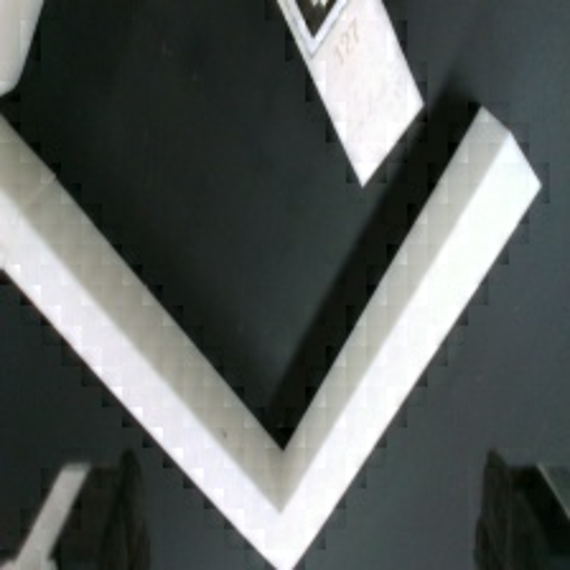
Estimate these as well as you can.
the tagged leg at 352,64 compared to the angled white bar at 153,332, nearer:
The tagged leg.
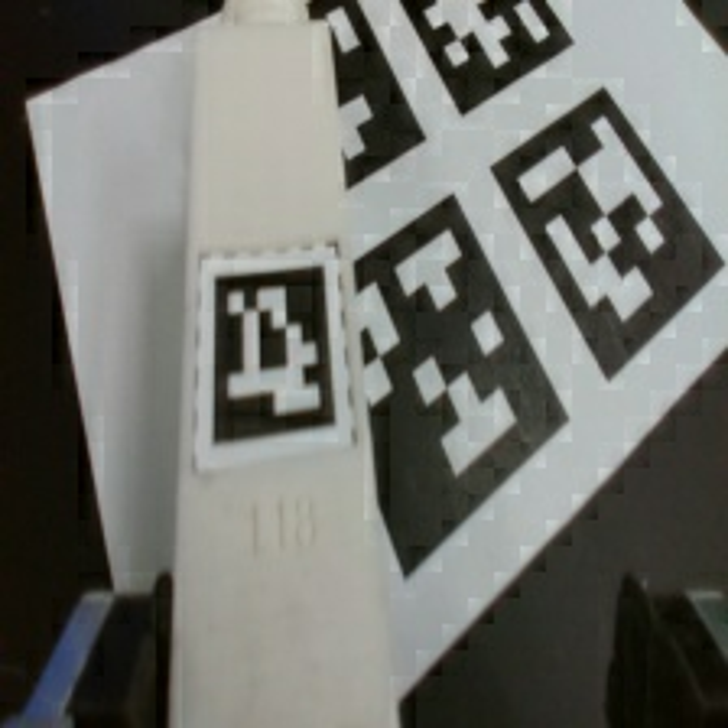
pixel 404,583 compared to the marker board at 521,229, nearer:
Pixel 404,583.
